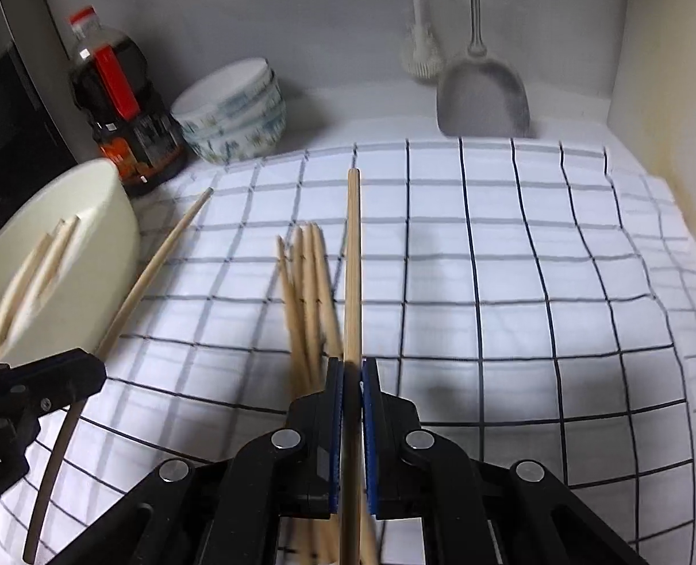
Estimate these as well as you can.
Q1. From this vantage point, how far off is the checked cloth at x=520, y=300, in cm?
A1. ~20.7 cm

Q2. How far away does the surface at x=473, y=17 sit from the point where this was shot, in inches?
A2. ~9.6 in

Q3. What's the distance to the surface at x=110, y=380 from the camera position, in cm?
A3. ~21.9 cm

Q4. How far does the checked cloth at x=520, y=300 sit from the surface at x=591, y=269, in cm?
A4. ~6.6 cm

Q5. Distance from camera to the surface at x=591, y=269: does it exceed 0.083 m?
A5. Yes

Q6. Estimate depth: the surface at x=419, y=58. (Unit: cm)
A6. ~32.3 cm

